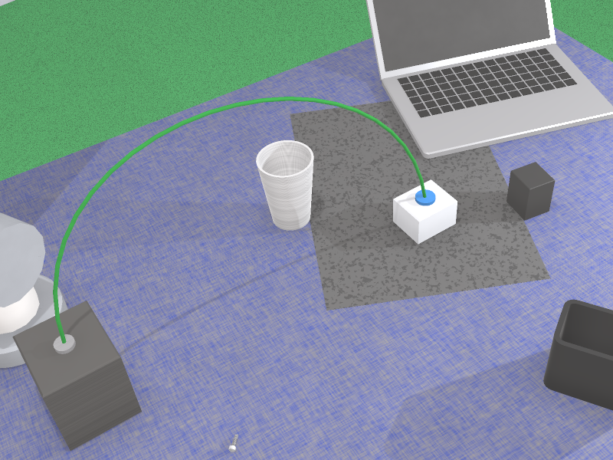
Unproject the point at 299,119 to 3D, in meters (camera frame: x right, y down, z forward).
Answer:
(-0.010, -0.176, 1.288)

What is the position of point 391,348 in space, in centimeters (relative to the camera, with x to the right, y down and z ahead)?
(10.1, 14.1, 95.7)

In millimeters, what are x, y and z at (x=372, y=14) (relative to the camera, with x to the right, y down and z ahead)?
(108, -352, 1314)

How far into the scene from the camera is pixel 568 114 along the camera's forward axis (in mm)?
1230

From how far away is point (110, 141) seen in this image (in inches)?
50.49

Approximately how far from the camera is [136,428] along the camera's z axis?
35.53 inches

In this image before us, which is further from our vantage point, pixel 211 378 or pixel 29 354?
pixel 211 378

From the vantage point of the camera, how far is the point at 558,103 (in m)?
1.253

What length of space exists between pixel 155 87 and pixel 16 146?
519mm

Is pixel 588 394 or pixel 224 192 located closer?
pixel 588 394

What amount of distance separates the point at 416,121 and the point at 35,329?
25.74 inches

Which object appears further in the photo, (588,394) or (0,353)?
(0,353)

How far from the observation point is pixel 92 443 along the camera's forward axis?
2.930ft

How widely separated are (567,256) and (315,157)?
1.300ft

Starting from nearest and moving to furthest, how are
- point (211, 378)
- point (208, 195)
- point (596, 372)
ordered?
point (596, 372) < point (211, 378) < point (208, 195)

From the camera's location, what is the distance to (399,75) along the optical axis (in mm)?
1336

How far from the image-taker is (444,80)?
131.6cm

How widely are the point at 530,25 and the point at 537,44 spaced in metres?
0.034

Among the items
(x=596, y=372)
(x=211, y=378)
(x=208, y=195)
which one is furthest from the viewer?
(x=208, y=195)

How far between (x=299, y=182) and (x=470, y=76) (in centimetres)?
43.6

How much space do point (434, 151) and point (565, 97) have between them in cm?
24.5

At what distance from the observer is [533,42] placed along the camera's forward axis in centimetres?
136.6

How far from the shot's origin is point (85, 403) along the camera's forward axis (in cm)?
85.4
